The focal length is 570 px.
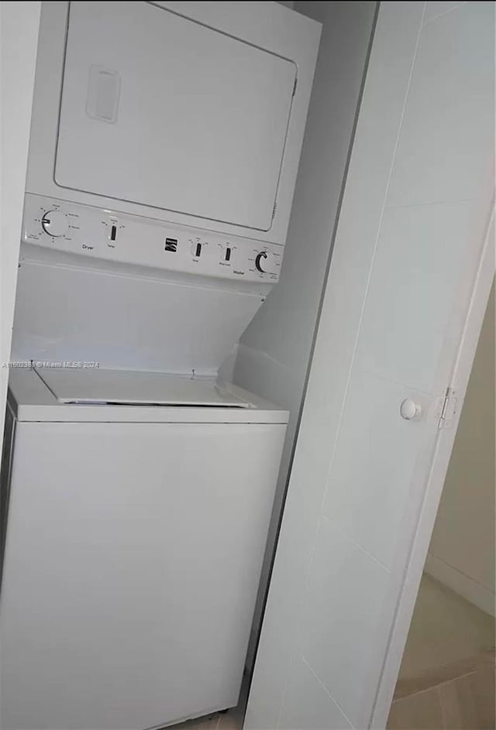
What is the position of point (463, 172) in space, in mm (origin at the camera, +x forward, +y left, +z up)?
(1006, -378, 339)

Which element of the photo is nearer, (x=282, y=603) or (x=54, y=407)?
(x=54, y=407)

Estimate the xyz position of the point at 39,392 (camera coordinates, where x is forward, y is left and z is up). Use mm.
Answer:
(1209, 441, -57)

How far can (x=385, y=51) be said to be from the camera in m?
1.02

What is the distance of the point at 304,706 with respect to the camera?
1.38 metres

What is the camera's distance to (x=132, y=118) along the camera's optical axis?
92 cm

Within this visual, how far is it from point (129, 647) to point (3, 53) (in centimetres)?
129

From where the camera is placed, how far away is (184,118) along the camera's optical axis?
95 cm

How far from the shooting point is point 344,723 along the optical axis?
1.27 m

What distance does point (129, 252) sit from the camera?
3.60 feet

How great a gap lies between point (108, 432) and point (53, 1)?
2.61 ft

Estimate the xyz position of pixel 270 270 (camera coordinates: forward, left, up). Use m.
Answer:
(1.22, -0.05, 0.20)

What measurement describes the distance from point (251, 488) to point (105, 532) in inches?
14.5

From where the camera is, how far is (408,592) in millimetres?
1178

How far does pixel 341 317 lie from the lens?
125cm

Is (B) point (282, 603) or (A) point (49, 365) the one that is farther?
(B) point (282, 603)

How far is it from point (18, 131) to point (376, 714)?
1322mm

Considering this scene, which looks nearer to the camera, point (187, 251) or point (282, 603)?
point (187, 251)

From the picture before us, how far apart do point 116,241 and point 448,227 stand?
61 centimetres

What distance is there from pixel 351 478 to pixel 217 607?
0.55 meters

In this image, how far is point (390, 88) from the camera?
106 centimetres
